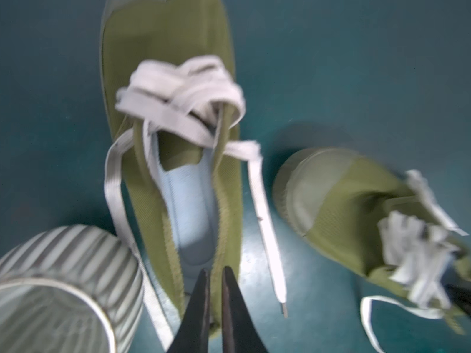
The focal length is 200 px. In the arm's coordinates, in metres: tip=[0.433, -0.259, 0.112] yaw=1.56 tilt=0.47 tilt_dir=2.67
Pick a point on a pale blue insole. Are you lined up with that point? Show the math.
Pale blue insole: at (192, 214)
Where the gripper would land: (194, 224)
Gap right in the image ~ -0.002 m
Gap up in the image ~ 0.008 m
Image right, in the arm's axes = (cos(yaw), sin(yaw)) = (cos(1.56), sin(1.56)) = (0.011, 1.000)
Image up, in the arm's axes = (-sin(yaw), cos(yaw)) = (-1.000, 0.011)
Move = gap right * image right + gap up * image up = -0.002 * (0.011, 1.000) + 0.008 * (-1.000, 0.011) = (-0.008, -0.002) m
New position = tip + move = (0.433, -0.259) + (-0.008, -0.002) = (0.425, -0.261) m
Length of the move = sqrt((-0.008)**2 + (-0.002)**2) = 0.008 m
Lined up (within 0.02 m)? 0.008 < 0.02, so yes
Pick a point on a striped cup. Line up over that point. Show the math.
Striped cup: at (51, 274)
Where the gripper would land: (194, 224)
Gap right in the image ~ -0.083 m
Gap up in the image ~ -0.001 m
Image right, in the arm's axes = (cos(yaw), sin(yaw)) = (cos(1.56), sin(1.56)) = (0.011, 1.000)
Image up, in the arm's axes = (-sin(yaw), cos(yaw)) = (-1.000, 0.011)
Move = gap right * image right + gap up * image up = -0.083 * (0.011, 1.000) + (-0.001) * (-1.000, 0.011) = (0.000, -0.083) m
New position = tip + move = (0.433, -0.259) + (0.000, -0.083) = (0.433, -0.342) m
Length of the move = sqrt(0.000**2 + (-0.083)**2) = 0.083 m
Already lined up (within 0.02 m)? 0.083 >= 0.02, so no
